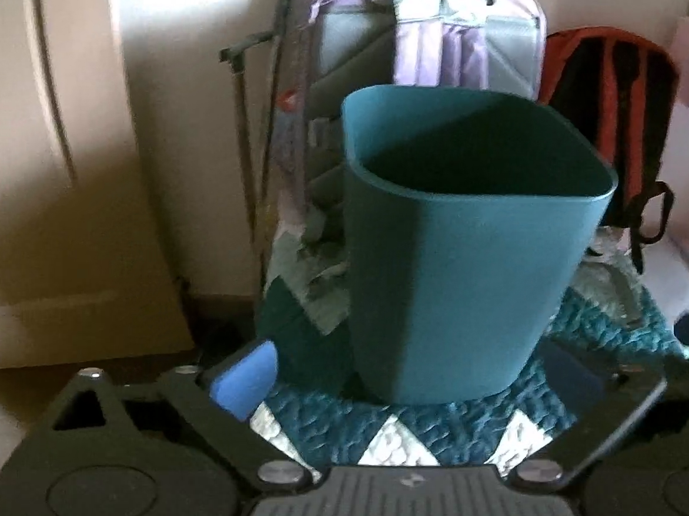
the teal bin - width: 196 mm.
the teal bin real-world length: 344 mm.
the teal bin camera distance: 283 mm.
